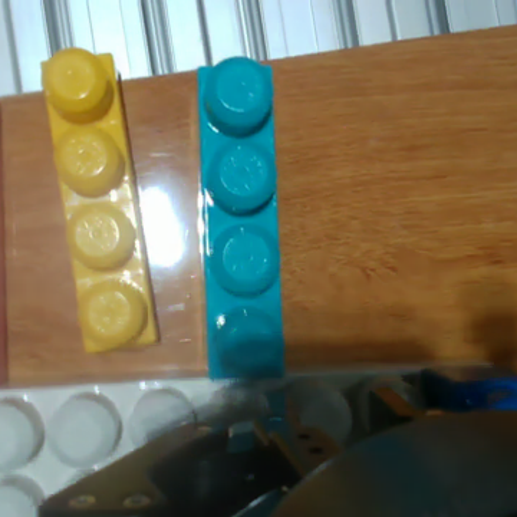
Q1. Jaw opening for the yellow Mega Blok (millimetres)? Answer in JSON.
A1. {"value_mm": 30}

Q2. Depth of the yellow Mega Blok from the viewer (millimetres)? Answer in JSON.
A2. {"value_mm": 263}

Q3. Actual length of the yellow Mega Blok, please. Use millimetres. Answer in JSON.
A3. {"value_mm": 122}

